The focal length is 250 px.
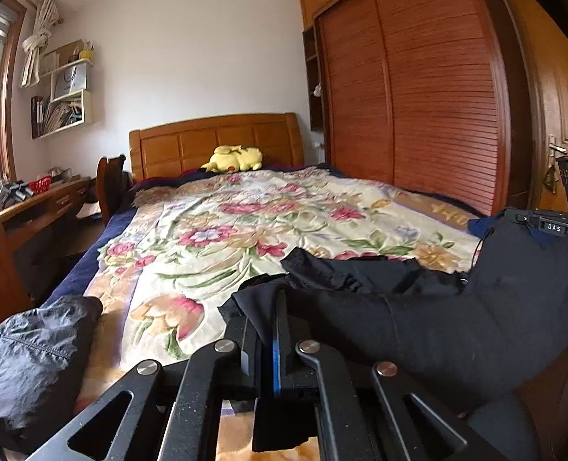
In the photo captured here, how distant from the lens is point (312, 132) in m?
2.20

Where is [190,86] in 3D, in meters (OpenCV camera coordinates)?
(-0.749, -1.194, 1.708)

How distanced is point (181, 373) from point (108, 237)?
1013 millimetres

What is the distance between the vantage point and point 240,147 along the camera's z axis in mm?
1816

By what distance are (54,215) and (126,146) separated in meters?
0.88

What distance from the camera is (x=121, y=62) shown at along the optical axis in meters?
1.39

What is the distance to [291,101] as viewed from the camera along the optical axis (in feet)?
6.74

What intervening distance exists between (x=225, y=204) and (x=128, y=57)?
168.9 cm

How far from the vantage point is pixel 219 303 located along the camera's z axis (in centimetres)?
46.1

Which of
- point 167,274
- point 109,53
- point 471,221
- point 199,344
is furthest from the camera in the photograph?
point 109,53

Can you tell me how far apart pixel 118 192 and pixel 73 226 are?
1.294 feet

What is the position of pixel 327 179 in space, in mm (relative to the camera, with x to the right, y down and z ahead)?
(274, -318, 1518)

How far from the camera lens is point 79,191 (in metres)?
1.35

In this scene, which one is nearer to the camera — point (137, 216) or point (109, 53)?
point (137, 216)

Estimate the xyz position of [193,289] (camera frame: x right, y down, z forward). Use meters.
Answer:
(-0.195, 0.129, 0.507)

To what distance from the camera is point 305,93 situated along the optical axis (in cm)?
207.7

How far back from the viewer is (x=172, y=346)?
0.35m

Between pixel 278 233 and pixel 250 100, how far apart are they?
1619mm

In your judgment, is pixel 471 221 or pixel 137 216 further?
pixel 137 216

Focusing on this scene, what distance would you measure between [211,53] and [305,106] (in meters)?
0.98

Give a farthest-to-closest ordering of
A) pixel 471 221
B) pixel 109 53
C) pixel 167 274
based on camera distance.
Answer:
1. pixel 109 53
2. pixel 471 221
3. pixel 167 274

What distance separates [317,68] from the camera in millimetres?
1847

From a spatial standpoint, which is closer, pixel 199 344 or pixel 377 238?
pixel 199 344
